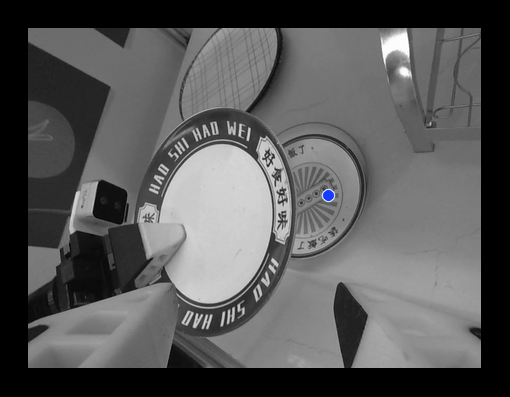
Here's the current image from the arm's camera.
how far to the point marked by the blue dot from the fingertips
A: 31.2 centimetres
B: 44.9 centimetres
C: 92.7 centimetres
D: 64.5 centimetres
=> A
